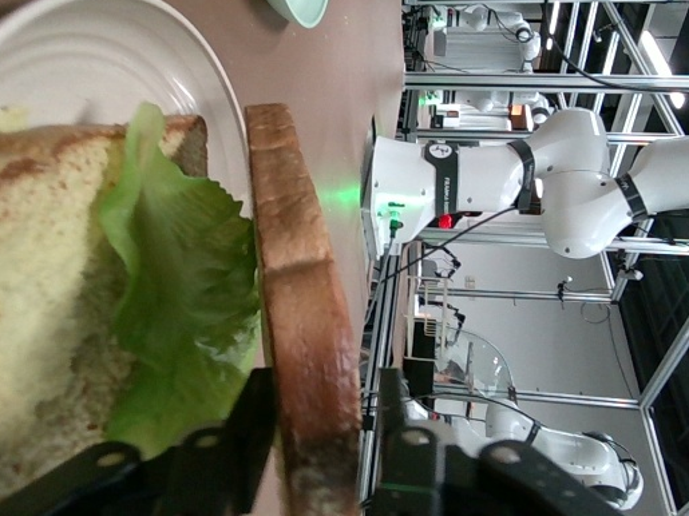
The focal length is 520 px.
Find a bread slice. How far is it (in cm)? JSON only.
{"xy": [311, 348], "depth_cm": 11.2}
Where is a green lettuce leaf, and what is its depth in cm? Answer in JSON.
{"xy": [186, 316], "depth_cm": 18.0}
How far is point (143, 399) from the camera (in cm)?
17.5
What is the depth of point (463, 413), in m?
1.807
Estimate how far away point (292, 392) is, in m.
0.109
